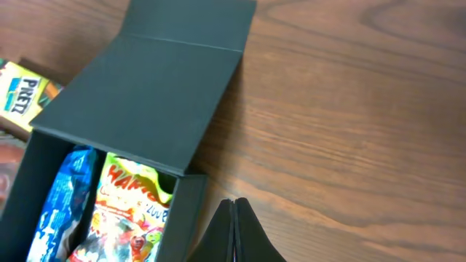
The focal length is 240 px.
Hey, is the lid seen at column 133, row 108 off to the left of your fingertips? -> yes
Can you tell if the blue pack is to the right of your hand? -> no
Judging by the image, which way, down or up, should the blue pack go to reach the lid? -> up
